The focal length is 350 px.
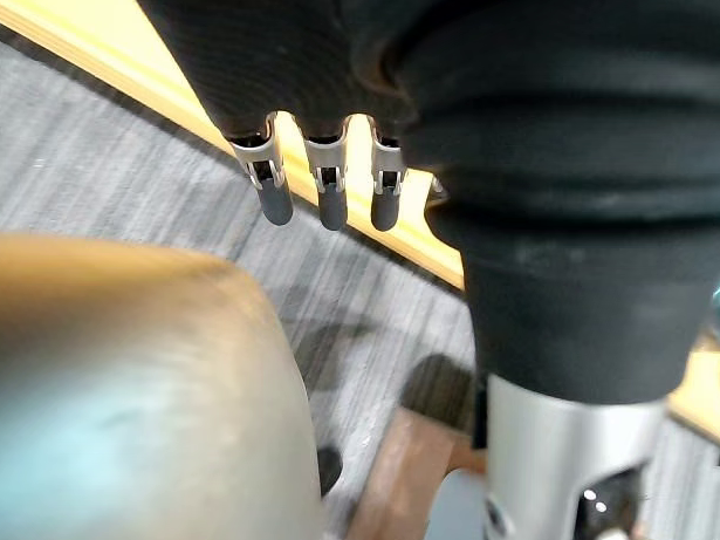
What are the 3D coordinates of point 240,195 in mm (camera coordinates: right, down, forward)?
(-182, -113, 545)

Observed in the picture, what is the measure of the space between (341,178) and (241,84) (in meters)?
0.09

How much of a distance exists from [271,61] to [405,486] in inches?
21.64

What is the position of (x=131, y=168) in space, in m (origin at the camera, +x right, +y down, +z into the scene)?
(-0.316, -0.141, 0.501)

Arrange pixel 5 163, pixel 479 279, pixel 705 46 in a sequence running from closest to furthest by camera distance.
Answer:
pixel 705 46, pixel 479 279, pixel 5 163

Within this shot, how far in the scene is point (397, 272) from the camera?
62.3cm

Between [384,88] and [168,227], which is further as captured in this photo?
[168,227]

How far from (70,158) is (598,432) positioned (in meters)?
0.62

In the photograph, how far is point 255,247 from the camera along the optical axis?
1.791ft

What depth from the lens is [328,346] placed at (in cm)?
57.1

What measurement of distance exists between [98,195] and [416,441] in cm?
56.4

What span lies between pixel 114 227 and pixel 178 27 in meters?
0.52

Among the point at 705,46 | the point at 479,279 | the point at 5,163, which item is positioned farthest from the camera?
the point at 5,163

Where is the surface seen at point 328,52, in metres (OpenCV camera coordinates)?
(-0.006, -0.042, 0.070)

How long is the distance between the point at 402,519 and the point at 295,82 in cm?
54.2

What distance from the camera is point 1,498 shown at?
0.337 feet

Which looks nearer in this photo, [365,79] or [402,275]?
[365,79]

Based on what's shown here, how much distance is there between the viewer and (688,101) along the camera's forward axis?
0.04m

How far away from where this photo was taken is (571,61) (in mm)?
43

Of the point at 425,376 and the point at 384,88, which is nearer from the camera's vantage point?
the point at 384,88

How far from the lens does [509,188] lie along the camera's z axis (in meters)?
0.05

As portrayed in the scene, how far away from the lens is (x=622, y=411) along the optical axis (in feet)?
0.16

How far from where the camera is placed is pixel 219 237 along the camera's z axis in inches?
20.88
